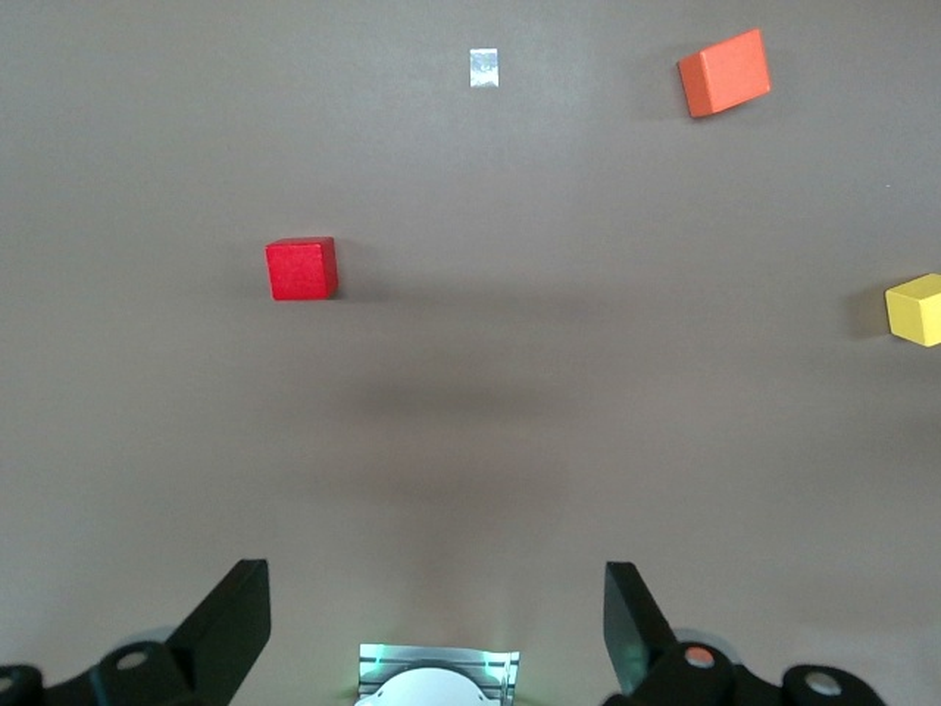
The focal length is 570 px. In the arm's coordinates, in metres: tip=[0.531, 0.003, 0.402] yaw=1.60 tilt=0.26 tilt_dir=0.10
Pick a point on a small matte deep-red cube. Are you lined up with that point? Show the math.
Small matte deep-red cube: at (302, 264)
Where the gripper would land: (455, 280)
Error right in the image ≈ -0.131 m
Error up in the image ≈ 0.027 m
Image right, in the arm's axes = (cos(yaw), sin(yaw)) = (cos(1.60), sin(1.60)) = (-0.029, 1.000)
Image up, in the arm's axes = (-sin(yaw), cos(yaw)) = (-1.000, -0.029)
Move = error right × image right + error up × image up = -0.131 × (-0.029, 1.000) + 0.027 × (-1.000, -0.029) = (-0.023, -0.132) m
New position = tip + move = (0.531, 0.003) + (-0.023, -0.132) = (0.508, -0.129) m
Distance to move = √((-0.023)² + (-0.132)²) = 0.134 m
Lined up (within 0.02 m)? 0.134 ≥ 0.02, so no
